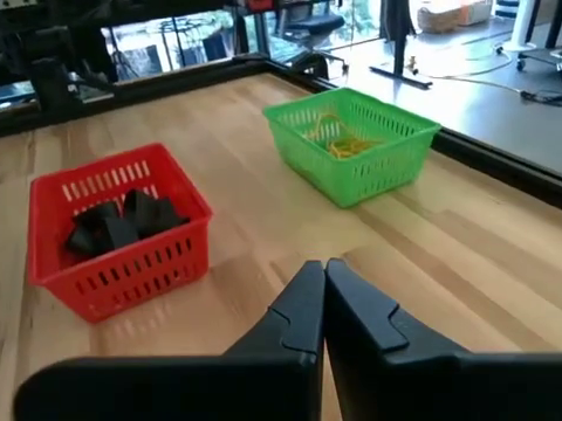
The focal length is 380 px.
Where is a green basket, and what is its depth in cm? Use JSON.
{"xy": [351, 179], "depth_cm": 31.7}
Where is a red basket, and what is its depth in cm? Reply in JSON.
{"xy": [104, 284], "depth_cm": 24.0}
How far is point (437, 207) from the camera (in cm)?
33.1
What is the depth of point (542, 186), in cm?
32.4
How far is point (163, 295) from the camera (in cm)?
27.5
